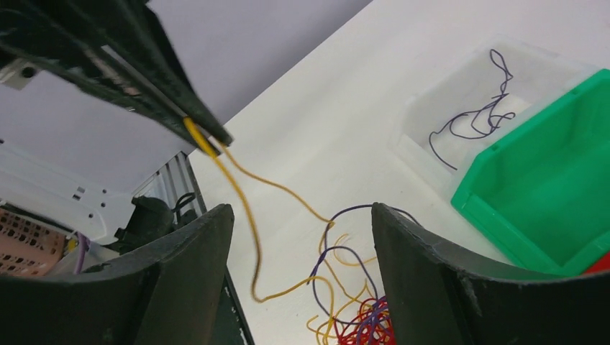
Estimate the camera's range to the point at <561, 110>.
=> 29.1 centimeters
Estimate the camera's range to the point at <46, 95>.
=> 56.9 centimeters
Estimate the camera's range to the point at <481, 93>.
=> 42.7 centimeters
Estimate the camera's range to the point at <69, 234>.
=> 70.4 centimeters
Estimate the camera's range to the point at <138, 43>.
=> 10.6 centimeters
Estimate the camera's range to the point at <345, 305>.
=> 36.3 centimeters
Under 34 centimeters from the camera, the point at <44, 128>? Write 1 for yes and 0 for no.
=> 0
